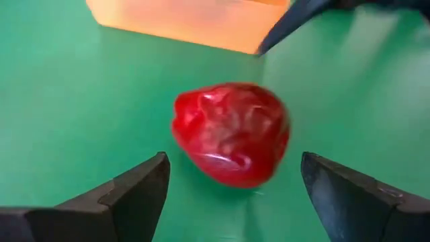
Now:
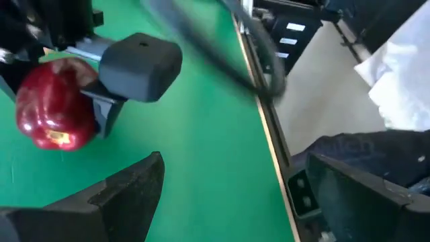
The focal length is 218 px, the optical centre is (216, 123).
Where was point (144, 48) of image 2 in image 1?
moved
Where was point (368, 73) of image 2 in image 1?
out of view
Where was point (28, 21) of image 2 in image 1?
moved
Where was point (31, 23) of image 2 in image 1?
moved
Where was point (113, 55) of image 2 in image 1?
moved
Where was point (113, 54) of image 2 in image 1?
moved
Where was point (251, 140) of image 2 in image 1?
out of view
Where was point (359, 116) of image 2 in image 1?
out of view
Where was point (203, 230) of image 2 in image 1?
out of view
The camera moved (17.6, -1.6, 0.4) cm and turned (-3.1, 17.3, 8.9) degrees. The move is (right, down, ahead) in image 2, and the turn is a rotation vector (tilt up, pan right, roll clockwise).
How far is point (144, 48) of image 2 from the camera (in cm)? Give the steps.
In image 1: it moved, so can't triangulate
Depth ≈ 13.9 cm
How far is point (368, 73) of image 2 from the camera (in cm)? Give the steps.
In image 1: out of view, so can't triangulate
Depth ≈ 198.2 cm
